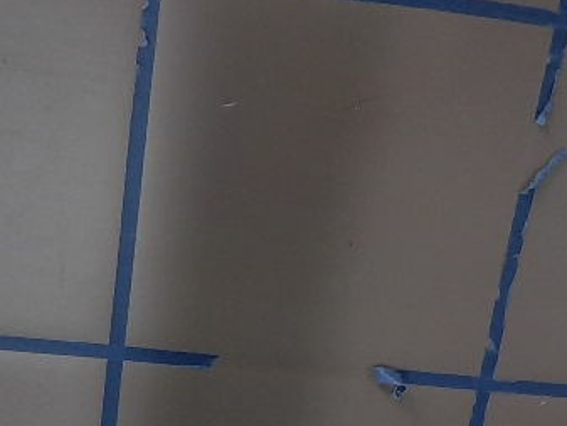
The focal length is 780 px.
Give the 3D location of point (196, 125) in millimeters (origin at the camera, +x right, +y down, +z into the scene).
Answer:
(-51, -52, 456)

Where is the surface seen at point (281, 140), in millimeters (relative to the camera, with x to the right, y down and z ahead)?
(-1, -43, 463)

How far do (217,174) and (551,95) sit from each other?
0.203m

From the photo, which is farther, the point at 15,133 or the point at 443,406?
the point at 443,406

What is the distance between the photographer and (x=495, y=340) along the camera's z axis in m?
0.512

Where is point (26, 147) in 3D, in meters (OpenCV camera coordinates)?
(-0.150, -0.038, 0.448)

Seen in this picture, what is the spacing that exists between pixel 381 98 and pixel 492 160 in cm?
7.8

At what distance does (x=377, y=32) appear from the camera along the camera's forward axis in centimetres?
45.2

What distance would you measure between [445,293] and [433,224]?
0.154ft

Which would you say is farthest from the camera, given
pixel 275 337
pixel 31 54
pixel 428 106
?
pixel 275 337

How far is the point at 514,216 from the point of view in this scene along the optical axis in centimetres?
48.8

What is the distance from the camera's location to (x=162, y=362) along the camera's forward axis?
49.5 cm

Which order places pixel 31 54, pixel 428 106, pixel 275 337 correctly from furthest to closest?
pixel 275 337 > pixel 428 106 > pixel 31 54

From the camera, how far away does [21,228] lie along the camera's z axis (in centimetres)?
46.0

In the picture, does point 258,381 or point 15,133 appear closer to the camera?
point 15,133

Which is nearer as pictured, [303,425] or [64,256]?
[64,256]

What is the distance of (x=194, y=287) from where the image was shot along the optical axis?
48.3 centimetres

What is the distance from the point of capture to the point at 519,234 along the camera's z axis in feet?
1.613

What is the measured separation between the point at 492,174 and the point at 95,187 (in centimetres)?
23.9

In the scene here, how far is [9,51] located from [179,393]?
0.235m

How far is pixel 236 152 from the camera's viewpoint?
46.3 cm

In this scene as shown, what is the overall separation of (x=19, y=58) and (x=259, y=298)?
0.203 metres

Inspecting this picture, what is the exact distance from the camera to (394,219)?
0.482 metres
